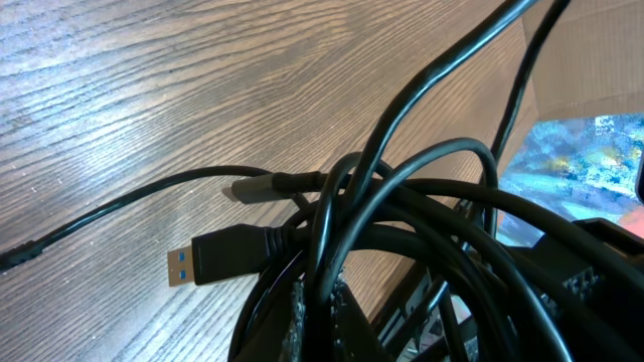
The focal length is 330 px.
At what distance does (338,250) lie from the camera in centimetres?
8.3

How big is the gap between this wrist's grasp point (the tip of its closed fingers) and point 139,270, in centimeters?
18.4

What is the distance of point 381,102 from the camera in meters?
0.39

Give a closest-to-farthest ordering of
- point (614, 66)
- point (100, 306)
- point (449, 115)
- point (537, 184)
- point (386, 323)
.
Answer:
1. point (100, 306)
2. point (386, 323)
3. point (449, 115)
4. point (614, 66)
5. point (537, 184)

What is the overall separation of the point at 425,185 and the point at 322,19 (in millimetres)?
284

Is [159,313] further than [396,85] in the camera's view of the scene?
No

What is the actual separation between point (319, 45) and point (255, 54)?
0.08 metres

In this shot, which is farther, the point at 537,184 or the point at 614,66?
the point at 537,184

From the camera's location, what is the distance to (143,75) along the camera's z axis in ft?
0.74

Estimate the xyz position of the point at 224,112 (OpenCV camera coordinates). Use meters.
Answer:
(-0.079, -0.056, 0.264)

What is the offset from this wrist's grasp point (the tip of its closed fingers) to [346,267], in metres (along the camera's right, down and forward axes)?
(0.027, 0.062, 0.265)

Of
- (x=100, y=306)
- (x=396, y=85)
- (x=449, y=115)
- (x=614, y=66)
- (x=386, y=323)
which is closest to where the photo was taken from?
(x=100, y=306)

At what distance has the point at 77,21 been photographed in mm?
200

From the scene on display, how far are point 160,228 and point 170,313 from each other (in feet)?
0.21

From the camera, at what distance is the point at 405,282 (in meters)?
0.42

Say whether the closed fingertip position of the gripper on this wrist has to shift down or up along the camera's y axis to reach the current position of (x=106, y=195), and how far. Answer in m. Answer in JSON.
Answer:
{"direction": "up", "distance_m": 0.024}

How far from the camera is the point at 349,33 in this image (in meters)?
0.35

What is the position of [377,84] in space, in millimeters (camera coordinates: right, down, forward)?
(65, -115, 388)

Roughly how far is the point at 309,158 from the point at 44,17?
0.21m

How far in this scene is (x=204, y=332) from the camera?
0.844ft

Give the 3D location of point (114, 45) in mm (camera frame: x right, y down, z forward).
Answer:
(-137, -89, 213)

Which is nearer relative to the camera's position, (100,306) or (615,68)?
(100,306)

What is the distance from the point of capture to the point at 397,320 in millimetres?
389

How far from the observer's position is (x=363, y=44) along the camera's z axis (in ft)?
1.22

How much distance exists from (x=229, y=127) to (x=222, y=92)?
0.03 m

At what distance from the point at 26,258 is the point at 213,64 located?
0.18 m

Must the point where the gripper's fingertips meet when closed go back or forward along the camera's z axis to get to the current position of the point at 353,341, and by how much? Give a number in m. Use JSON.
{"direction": "back", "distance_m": 0.035}
